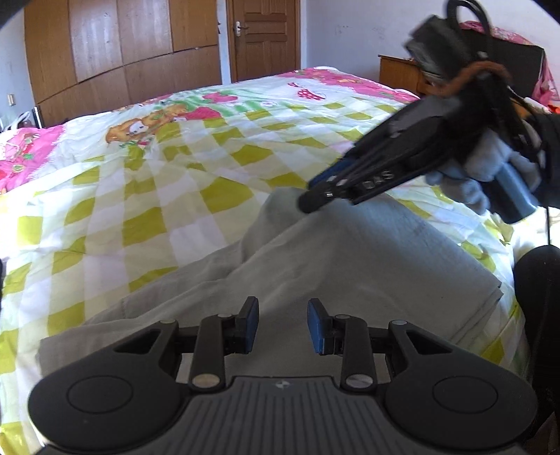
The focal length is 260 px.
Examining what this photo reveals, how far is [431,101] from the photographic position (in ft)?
0.515

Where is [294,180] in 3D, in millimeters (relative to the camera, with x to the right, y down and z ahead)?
(17, -86, 353)

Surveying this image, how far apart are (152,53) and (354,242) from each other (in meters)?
2.323

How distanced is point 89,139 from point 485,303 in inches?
39.52

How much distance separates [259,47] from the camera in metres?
2.388

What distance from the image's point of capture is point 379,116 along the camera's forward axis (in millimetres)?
585

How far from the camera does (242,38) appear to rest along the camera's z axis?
7.303 ft

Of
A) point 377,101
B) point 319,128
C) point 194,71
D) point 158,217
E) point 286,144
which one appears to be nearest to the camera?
point 158,217

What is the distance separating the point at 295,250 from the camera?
0.715ft

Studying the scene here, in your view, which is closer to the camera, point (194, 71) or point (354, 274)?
point (354, 274)

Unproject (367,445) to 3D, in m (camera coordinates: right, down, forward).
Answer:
(0.017, 0.041, 0.039)

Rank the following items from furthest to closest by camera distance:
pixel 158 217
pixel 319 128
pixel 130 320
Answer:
1. pixel 319 128
2. pixel 158 217
3. pixel 130 320

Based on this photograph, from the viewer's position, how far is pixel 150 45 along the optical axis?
57.93 inches

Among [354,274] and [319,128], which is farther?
[319,128]

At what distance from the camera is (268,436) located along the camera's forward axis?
0.139ft

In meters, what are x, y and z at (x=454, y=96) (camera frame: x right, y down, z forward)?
(0.106, -0.090, 0.115)

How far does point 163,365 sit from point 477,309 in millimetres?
244

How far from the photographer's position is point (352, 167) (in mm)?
184

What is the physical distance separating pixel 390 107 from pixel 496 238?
0.526 m

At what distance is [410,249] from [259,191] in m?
0.193

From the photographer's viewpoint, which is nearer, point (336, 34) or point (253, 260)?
point (253, 260)

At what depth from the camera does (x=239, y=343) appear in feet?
0.315

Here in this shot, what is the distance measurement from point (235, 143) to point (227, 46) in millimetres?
2699
